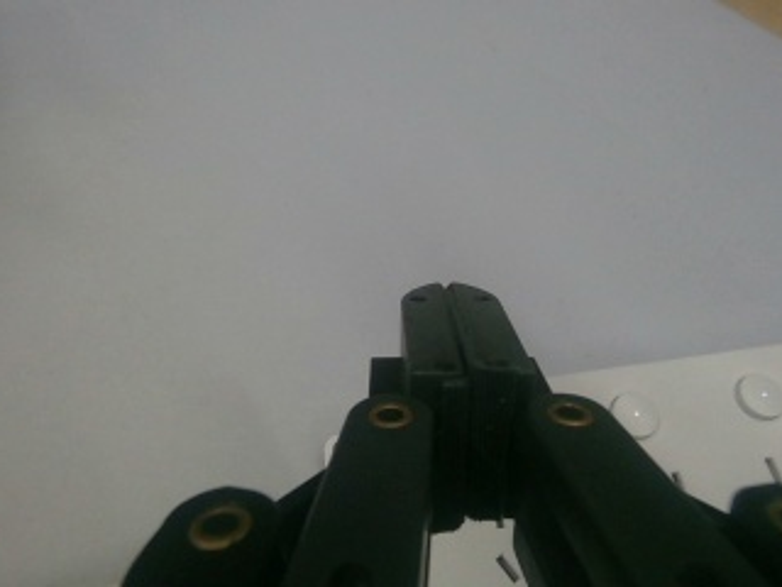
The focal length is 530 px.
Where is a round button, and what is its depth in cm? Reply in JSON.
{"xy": [761, 395], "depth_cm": 16.5}
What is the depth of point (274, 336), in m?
0.214
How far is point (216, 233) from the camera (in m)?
0.240
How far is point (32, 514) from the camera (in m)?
0.182
